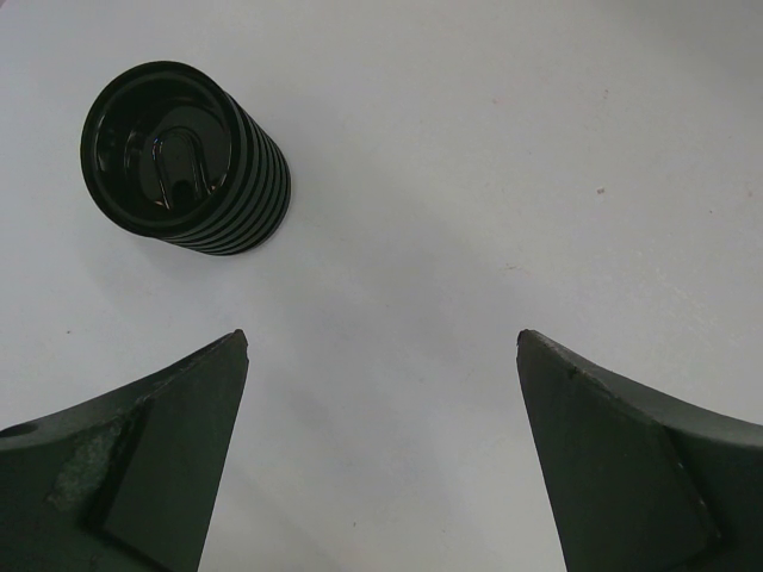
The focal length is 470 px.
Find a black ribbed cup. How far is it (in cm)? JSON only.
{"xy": [181, 167], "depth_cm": 25.6}
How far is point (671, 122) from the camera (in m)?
0.275
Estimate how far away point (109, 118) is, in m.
0.248
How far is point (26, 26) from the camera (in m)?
0.372
